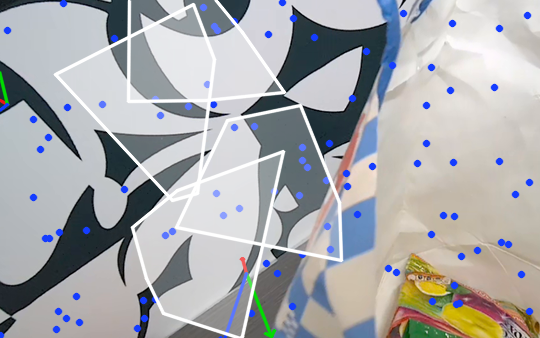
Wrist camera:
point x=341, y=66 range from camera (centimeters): 56.0
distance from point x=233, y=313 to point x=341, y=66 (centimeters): 32.3
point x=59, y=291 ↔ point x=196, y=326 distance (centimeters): 15.7
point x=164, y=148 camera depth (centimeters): 55.6
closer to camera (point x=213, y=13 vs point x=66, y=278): point x=213, y=13
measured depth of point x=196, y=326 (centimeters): 58.5
